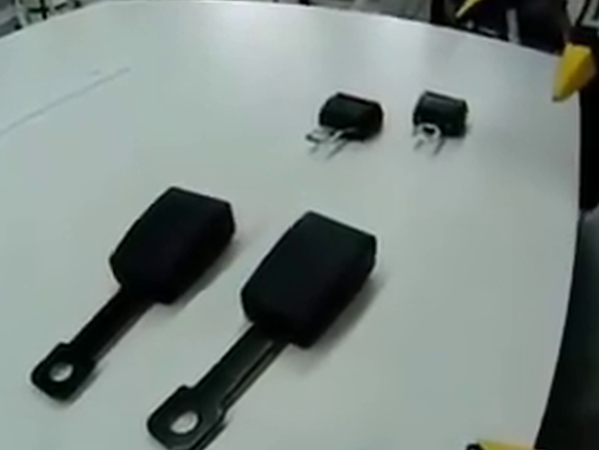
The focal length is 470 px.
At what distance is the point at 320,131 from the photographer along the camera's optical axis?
1.398ft

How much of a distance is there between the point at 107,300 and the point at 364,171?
8.63 inches

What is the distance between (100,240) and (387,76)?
1.300 ft

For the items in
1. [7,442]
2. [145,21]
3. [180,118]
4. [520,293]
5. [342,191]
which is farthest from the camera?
[145,21]

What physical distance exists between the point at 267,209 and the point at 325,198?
44mm

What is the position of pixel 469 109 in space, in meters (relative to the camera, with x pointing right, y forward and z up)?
(0.189, 0.480, 0.122)

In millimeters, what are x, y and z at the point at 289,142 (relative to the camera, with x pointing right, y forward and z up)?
(-8, 411, 72)

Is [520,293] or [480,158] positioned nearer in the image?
[520,293]

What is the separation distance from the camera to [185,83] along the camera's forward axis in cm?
52.8

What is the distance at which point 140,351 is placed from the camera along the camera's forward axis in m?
0.232

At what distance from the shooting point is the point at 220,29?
2.365ft

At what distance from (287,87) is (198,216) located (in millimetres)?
277

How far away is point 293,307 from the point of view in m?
0.235

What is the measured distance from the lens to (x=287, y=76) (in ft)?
1.766

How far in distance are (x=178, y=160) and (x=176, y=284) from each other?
157mm

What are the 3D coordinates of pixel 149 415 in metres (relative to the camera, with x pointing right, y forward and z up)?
(-0.067, 0.200, -0.090)

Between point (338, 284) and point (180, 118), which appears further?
point (180, 118)

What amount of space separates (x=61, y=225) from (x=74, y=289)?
0.243 feet

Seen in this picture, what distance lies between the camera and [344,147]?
40.5 cm

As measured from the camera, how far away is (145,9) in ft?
2.948

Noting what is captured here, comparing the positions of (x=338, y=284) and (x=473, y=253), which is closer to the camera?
(x=338, y=284)

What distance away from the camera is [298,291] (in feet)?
0.792

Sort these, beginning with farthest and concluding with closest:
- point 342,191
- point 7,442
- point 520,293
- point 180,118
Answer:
point 180,118, point 342,191, point 520,293, point 7,442
